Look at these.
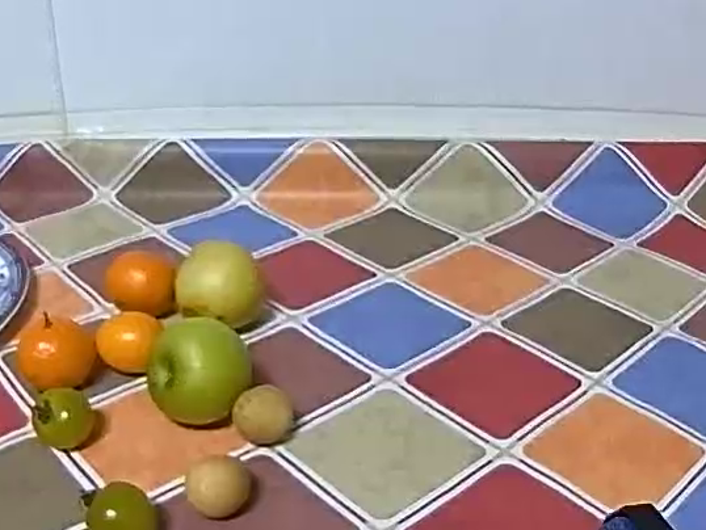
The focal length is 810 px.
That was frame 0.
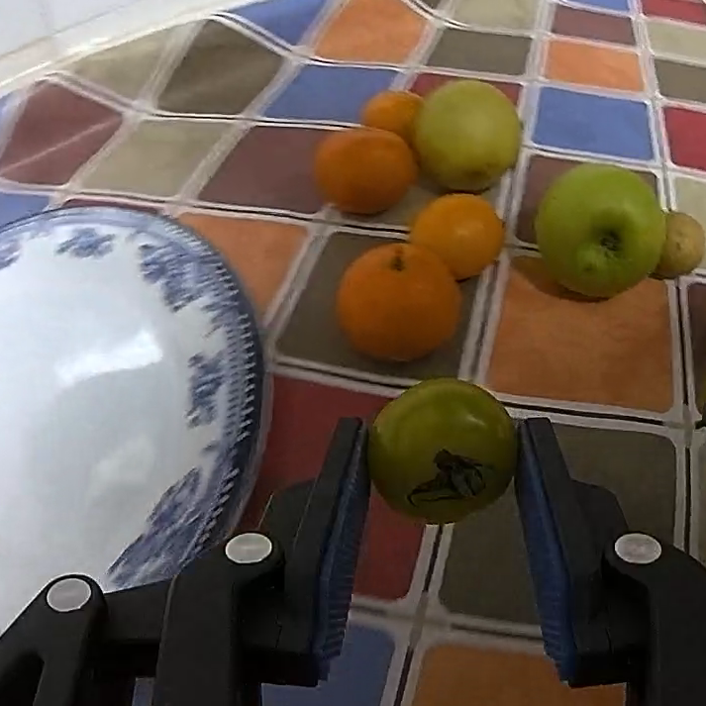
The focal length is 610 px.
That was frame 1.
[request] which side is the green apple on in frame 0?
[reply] Left.
